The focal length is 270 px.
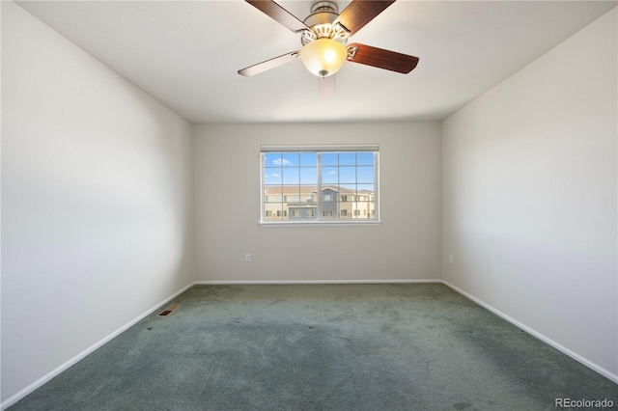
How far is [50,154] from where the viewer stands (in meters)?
1.80

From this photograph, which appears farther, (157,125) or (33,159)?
(157,125)

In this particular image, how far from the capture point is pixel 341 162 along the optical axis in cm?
402

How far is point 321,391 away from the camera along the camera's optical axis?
5.41 feet

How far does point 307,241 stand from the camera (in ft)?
12.9

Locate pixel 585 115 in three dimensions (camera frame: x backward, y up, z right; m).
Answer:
(-1.88, 0.63, 1.94)

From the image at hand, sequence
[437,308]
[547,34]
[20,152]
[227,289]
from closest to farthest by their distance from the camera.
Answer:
[20,152]
[547,34]
[437,308]
[227,289]

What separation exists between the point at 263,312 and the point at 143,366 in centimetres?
119

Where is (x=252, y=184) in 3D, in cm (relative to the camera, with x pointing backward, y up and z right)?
(-392, 30, -83)

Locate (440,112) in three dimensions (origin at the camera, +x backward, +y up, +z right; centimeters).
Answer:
(-350, 122, 172)

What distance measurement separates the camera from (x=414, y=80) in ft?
8.48

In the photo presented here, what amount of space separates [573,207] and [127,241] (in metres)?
3.72

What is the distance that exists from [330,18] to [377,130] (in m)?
2.48

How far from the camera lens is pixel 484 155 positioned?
2.96 m

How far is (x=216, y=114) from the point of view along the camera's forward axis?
3.48 m

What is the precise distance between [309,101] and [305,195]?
1.45 metres

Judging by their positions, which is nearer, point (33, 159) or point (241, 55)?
point (33, 159)

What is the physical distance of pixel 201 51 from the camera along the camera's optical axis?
2.07 meters

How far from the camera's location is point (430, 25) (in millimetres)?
1799

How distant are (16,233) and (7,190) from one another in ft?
0.86

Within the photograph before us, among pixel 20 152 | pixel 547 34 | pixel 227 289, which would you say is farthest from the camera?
pixel 227 289

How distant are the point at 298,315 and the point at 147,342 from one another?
1.36m
